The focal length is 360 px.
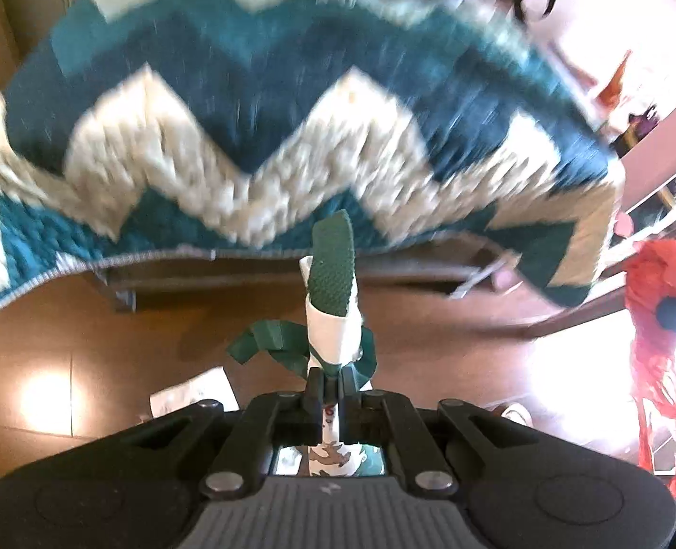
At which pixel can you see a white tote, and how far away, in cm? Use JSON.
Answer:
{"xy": [334, 325], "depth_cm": 13.3}

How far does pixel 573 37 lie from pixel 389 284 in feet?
2.51

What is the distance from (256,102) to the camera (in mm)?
199

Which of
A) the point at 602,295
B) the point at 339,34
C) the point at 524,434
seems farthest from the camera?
the point at 602,295

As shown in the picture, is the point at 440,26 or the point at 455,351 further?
the point at 455,351

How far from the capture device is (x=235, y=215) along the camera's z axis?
0.27 meters

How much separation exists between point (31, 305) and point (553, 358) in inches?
39.14

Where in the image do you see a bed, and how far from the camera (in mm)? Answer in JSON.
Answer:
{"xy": [237, 268], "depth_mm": 442}

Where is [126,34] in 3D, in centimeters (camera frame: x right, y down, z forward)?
(-17.5, -20.6, 21.0)

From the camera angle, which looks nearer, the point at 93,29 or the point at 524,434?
the point at 524,434

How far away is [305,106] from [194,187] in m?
0.09

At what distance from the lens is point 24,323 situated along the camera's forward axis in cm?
43.8

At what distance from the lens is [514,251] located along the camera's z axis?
1.424 feet

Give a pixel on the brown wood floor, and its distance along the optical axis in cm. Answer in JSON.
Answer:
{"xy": [95, 349], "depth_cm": 45.8}

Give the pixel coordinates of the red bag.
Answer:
[649,340]

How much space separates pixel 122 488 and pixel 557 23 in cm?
95.9

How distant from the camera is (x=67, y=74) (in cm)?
18.1

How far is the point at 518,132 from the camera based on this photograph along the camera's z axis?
24.6cm

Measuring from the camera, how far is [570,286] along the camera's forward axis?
426mm

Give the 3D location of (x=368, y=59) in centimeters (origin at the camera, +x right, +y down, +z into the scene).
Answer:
(2.4, -16.7, 23.9)

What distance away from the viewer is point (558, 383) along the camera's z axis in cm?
59.3
